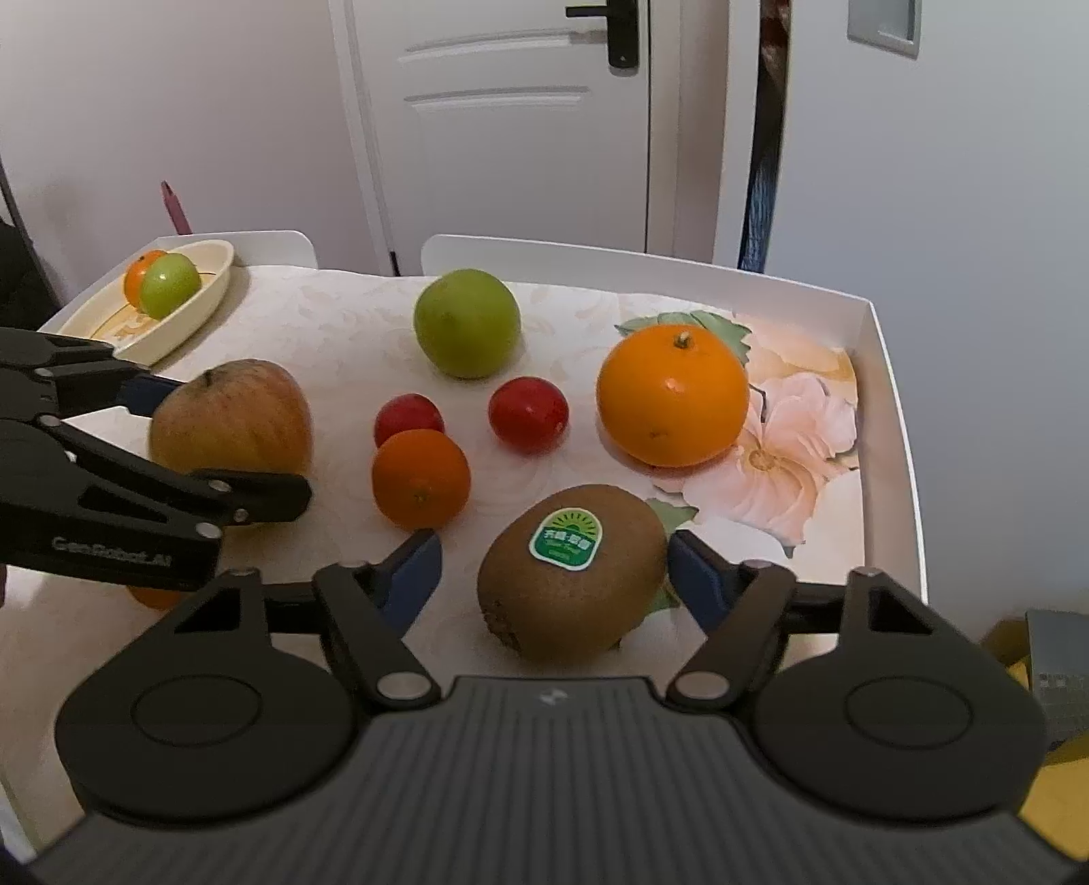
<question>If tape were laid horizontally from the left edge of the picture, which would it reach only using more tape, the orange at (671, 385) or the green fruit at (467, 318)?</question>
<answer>The orange.</answer>
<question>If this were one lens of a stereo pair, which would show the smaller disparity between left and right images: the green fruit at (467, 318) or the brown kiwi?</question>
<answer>The green fruit.</answer>
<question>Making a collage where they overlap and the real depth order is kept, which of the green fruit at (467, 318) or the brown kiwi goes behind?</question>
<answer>The green fruit.</answer>
